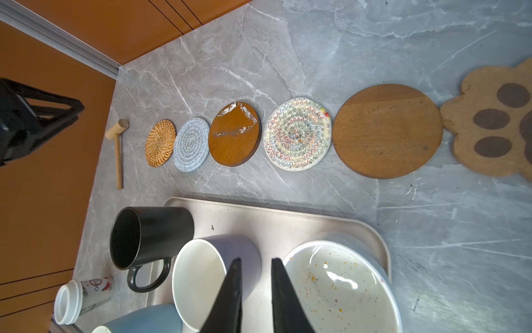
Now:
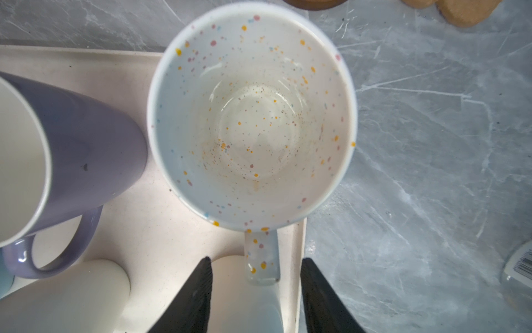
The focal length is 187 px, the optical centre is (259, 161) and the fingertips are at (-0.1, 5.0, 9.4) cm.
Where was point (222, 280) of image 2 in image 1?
out of view
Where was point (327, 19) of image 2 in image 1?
[396, 185]
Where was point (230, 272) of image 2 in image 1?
out of view
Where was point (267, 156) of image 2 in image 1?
[349, 295]
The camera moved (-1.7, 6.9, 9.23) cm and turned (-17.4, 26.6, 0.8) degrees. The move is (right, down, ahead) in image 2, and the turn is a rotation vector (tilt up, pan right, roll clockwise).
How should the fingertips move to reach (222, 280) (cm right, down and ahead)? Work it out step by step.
In image 1: out of view, so can't triangulate
Depth by eye ≈ 14.6 cm
Right of the camera ≈ -2.9 cm
Down from the camera ≈ 8.7 cm
From the fingertips = (right, down, depth) − fingertips = (-2.9, 8.7, 14.6) − (-0.1, 5.0, 9.4) = (-2.8, 3.7, 5.2) cm
Would closing now pinch that exact spot? no
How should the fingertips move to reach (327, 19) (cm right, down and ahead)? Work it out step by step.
In image 1: (396, 185)
Lens distortion: small, but non-square pixels can throw off triangulation
Depth by eye ≈ 16.7 cm
Right of the camera ≈ 6.1 cm
Down from the camera ≈ -11.9 cm
From the fingertips = (right, down, depth) − fingertips = (6.1, -11.9, 16.7) − (-0.1, 5.0, 9.4) = (6.2, -16.9, 7.3) cm
Would closing now pinch that exact spot? no
